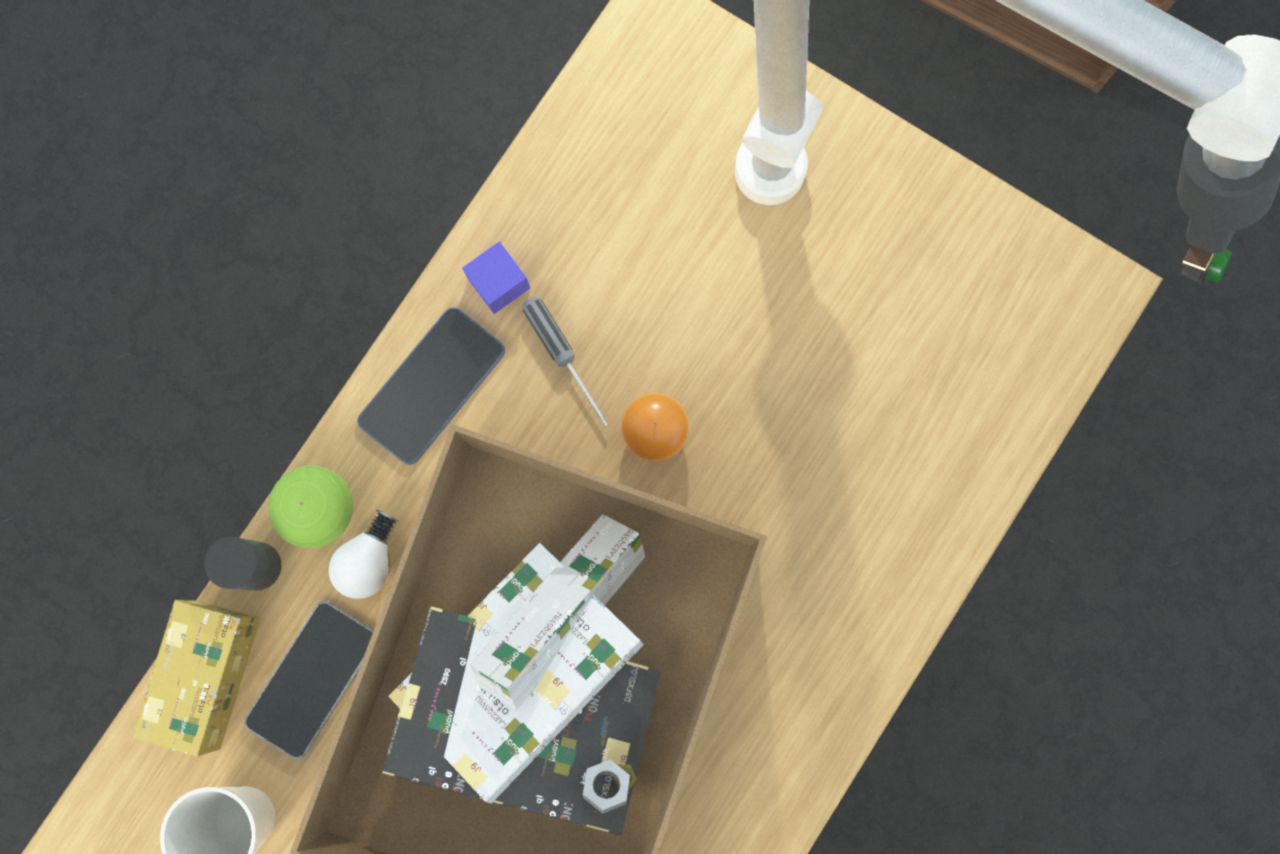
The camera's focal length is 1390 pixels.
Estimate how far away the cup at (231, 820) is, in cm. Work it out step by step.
Physical size ~ 9.8 cm
Endpoints: (164, 820), (274, 820)
Apparent size = 274 - 164 = 110 px
Distance = focal length * physical size / apparent size = 1390 * 9.8 / 110 = 123.8 cm
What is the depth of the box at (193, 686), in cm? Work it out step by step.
Physical size ~ 13.4 cm
Endpoints: (174, 749), (218, 606)
Apparent size = sqrt((218 - 174)**2 + (749 - 606)**2) = 150 px
Distance = focal length * physical size / apparent size = 1390 * 13.4 / 150 = 124.2 cm
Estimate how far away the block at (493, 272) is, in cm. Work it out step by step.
Physical size ~ 5.5 cm
Endpoints: (480, 254), (513, 300)
Apparent size = sqrt((513 - 480)**2 + (300 - 254)**2) = 57 px
Distance = focal length * physical size / apparent size = 1390 * 5.5 / 57 = 134.1 cm
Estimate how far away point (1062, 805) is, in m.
1.94
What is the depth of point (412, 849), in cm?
132.0
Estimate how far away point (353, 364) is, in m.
2.03
